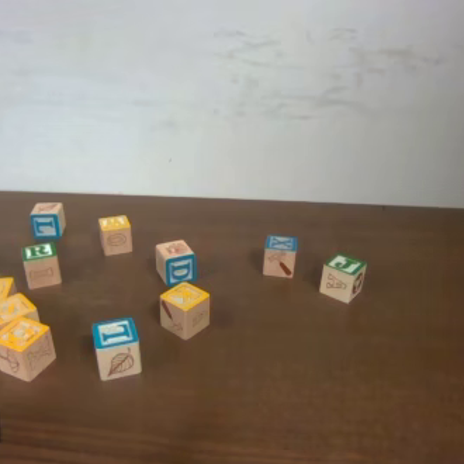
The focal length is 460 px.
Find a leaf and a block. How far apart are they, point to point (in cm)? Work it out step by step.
Leaf: pixel (121, 363), depth ≈ 33.1 cm
Block: pixel (116, 335), depth ≈ 32.9 cm
Gap across the image ≈ 2.1 cm
Depth gap = 33.1 - 32.9 = 0.2 cm
Distance = √(gap across the image² + depth gap²) = √(2.1² + 0.2²) = 2.1 cm
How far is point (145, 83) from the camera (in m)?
0.560
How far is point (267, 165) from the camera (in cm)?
60.3
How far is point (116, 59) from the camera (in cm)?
54.8
